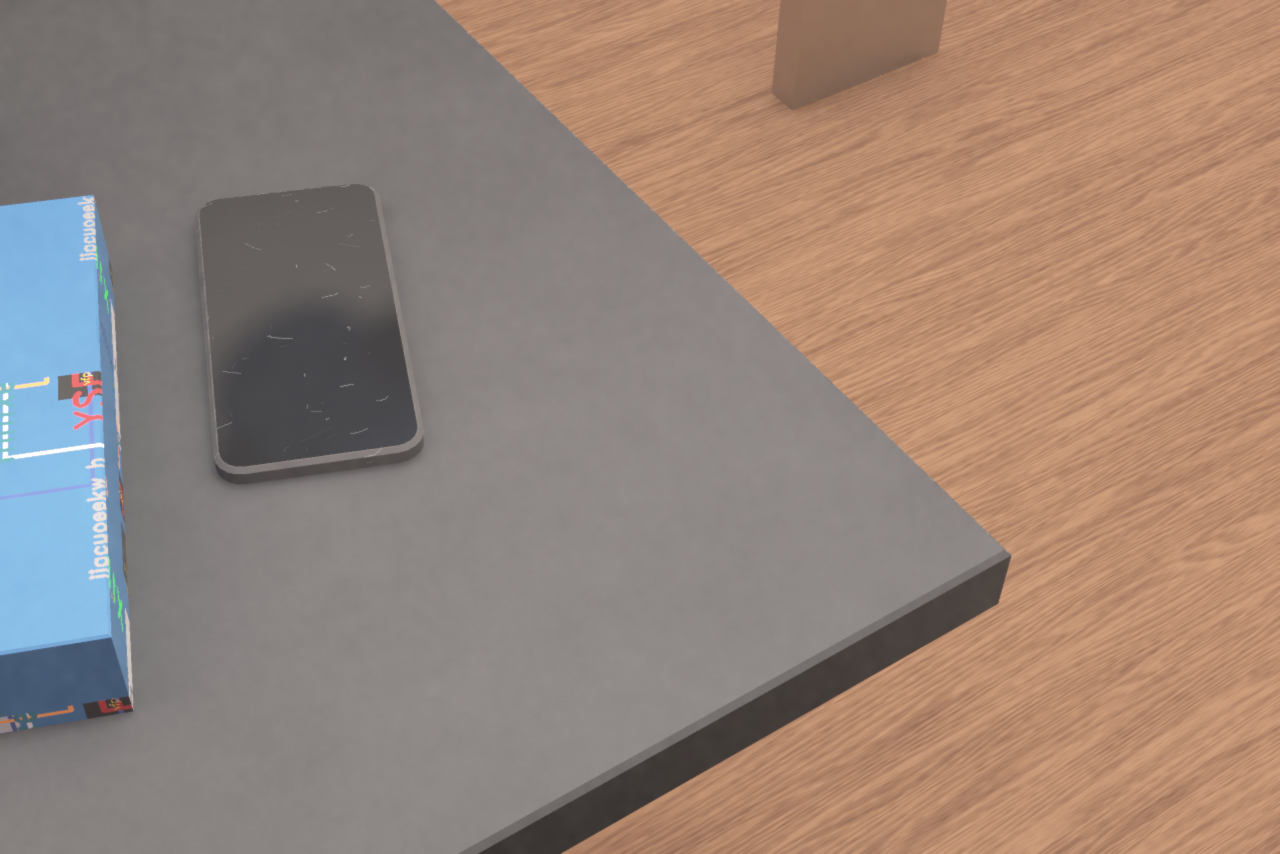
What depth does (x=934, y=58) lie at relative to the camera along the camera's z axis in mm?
2123

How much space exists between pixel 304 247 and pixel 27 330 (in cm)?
11.6

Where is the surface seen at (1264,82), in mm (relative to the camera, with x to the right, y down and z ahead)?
(729, -402, 2108)

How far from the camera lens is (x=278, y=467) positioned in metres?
0.603

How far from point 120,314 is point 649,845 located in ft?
2.735

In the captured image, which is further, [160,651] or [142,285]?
[142,285]

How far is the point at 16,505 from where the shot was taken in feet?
1.797

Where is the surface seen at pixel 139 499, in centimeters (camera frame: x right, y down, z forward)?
(-16.7, 2.4, 60.1)

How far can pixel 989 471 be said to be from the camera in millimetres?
1668

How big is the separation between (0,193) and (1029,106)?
1546 mm

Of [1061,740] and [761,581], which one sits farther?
[1061,740]

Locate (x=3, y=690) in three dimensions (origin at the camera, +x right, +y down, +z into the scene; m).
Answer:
(-0.184, 0.076, 0.521)

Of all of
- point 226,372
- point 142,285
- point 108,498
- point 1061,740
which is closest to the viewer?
point 108,498

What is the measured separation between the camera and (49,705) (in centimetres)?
53.1

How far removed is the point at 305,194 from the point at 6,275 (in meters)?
0.126

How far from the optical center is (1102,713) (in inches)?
58.41

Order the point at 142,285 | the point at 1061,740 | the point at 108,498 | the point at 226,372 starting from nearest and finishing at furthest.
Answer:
the point at 108,498 < the point at 226,372 < the point at 142,285 < the point at 1061,740

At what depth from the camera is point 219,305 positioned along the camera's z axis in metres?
0.656

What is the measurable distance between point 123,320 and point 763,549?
9.92 inches

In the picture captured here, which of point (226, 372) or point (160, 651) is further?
point (226, 372)

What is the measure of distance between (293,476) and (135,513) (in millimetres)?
53

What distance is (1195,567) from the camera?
5.232 ft

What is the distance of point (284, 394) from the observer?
24.62 inches
